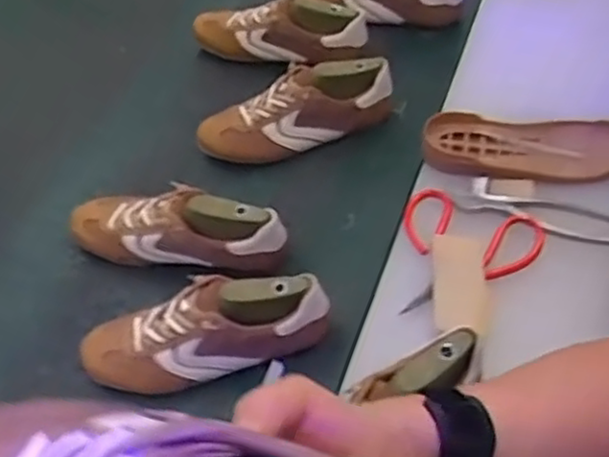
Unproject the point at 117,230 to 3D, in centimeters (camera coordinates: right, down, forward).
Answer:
(-22.0, 0.3, 84.2)

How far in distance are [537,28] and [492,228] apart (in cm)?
69.0

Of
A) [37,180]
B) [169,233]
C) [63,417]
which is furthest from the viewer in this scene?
[37,180]

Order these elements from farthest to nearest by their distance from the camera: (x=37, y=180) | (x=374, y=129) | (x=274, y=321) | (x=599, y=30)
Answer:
1. (x=599, y=30)
2. (x=37, y=180)
3. (x=374, y=129)
4. (x=274, y=321)

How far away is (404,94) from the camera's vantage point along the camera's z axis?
1148 mm

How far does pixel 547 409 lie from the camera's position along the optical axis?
419mm

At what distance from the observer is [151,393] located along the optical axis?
2.521ft

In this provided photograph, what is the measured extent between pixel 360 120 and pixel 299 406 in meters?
0.653

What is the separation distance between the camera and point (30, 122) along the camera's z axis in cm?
111.9

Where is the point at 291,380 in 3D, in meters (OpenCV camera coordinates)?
(-0.007, 0.078, 0.363)

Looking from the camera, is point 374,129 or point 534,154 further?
point 374,129

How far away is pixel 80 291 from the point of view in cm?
85.8

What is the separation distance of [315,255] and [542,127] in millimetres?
318

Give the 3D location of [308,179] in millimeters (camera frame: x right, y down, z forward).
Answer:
(5, -65, 924)

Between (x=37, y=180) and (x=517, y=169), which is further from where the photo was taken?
(x=37, y=180)

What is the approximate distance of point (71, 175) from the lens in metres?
1.071

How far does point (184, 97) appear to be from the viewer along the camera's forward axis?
3.656ft

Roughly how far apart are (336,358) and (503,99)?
91.9 cm

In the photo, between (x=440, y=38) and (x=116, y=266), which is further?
(x=440, y=38)

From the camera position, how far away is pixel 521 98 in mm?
1514

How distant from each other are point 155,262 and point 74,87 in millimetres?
421

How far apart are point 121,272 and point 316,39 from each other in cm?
42.9

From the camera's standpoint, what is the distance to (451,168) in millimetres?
826
